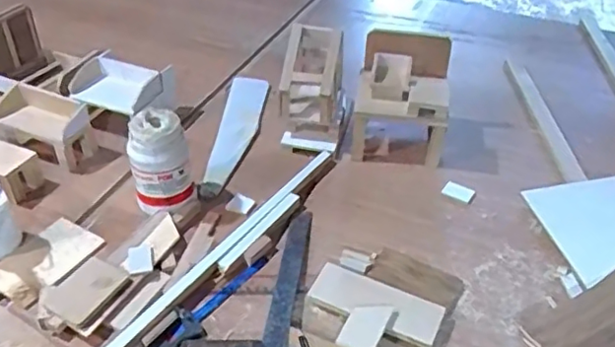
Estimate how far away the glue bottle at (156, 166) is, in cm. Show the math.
Opposite edges: (148, 107), (170, 209)
Actual size ≈ 13.6 cm
Apparent size = √((170 − 148)² + (209 − 107)²) = 104 px
Focal length ≈ 590 px
Depth = focal length × actual size / apparent size = 590 × 13.6 / 104 = 77.2 cm
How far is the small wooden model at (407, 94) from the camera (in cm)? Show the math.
Opposite edges: (425, 33), (425, 165)
Actual size ≈ 19.7 cm
Apparent size = 165 − 33 = 132 px
Depth = focal length × actual size / apparent size = 590 × 19.7 / 132 = 88.1 cm
